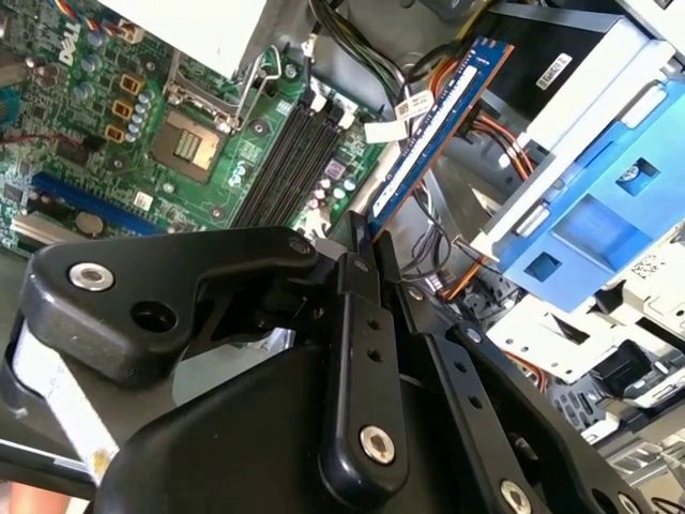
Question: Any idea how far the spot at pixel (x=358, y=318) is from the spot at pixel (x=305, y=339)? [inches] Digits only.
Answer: 0.7

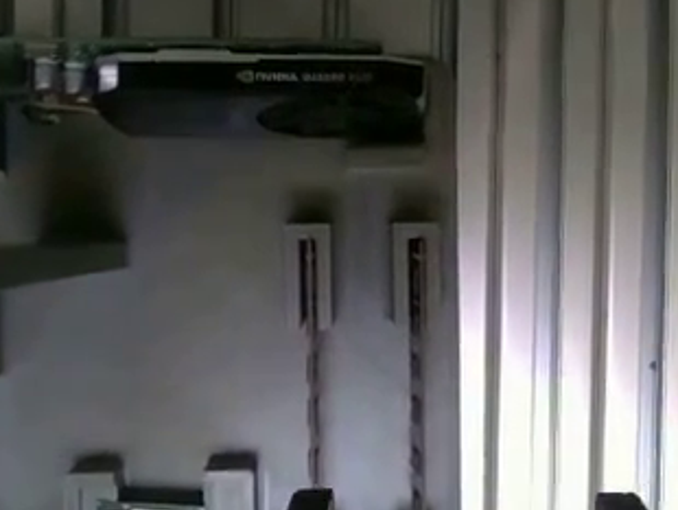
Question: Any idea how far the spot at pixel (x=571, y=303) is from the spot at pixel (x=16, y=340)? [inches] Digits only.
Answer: 7.8

